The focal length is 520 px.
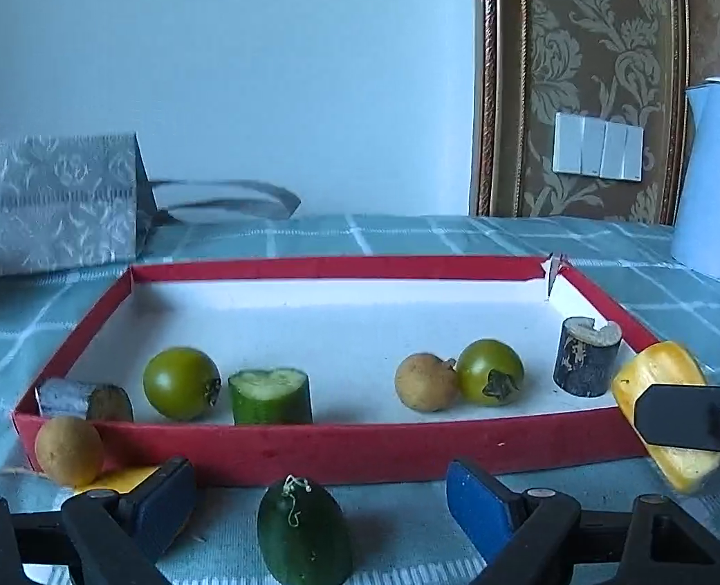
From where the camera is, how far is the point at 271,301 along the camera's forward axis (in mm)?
352

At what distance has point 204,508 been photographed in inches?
7.08

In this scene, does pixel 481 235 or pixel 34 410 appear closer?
pixel 34 410

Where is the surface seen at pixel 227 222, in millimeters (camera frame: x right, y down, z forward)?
(-146, -80, 564)

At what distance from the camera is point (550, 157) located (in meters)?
0.707

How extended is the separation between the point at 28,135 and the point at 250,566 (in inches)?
28.78

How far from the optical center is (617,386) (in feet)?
0.517

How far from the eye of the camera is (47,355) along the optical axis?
10.99 inches

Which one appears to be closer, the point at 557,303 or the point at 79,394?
the point at 79,394

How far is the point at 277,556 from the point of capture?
0.471ft

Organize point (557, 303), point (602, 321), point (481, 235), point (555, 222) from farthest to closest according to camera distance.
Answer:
point (555, 222), point (481, 235), point (557, 303), point (602, 321)

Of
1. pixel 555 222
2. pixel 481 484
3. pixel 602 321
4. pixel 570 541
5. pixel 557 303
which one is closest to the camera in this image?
pixel 570 541

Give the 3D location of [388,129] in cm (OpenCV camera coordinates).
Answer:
(4.4, -24.1, 73.9)

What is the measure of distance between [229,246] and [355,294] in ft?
0.596

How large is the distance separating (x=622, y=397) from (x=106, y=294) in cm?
28.2

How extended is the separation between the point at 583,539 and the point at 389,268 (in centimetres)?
28.5

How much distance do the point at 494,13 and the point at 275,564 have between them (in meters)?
0.681

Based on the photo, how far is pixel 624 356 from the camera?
0.276 metres

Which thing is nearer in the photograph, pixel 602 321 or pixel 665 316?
pixel 602 321

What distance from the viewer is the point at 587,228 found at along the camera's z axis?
2.028 feet

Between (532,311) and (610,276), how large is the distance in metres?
0.152

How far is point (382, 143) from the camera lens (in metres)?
0.744

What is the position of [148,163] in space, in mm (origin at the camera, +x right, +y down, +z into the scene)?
(-300, -190, 686)
